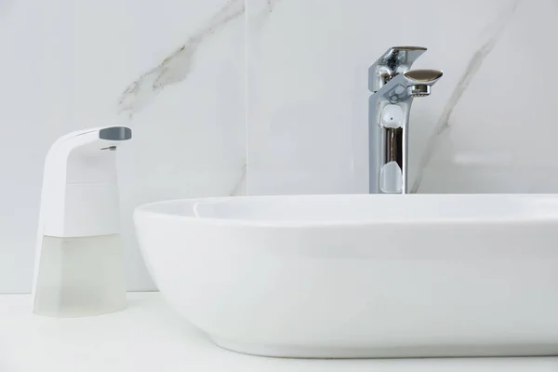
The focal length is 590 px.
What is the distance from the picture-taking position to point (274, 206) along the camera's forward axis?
70 centimetres

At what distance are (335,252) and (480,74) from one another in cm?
53

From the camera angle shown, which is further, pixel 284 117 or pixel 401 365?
pixel 284 117

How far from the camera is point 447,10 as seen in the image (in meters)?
0.81

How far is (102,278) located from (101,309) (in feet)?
0.10

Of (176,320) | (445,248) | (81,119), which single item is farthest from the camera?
(81,119)

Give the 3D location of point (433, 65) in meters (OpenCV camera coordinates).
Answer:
(0.21, -0.17, 0.81)

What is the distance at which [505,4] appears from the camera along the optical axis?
823 mm

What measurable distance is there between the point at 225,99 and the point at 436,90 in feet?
0.96

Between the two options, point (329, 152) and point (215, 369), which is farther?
point (329, 152)

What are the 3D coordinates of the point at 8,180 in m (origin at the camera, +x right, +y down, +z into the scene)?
(-0.34, -0.01, 0.74)

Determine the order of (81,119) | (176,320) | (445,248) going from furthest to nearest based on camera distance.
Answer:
(81,119), (176,320), (445,248)

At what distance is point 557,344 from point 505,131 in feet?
1.43

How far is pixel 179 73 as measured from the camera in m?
0.77

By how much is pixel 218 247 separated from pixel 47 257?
280 millimetres

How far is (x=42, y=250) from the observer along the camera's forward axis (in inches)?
24.0

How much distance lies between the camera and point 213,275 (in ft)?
1.36

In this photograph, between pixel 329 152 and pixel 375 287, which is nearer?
pixel 375 287

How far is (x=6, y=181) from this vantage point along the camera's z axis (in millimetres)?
743

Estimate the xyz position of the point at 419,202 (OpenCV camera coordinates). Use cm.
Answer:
(17, 2, 71)

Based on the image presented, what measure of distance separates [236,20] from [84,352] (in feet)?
1.58

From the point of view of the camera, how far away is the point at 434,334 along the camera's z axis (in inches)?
16.6

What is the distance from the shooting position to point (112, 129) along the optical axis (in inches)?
22.7
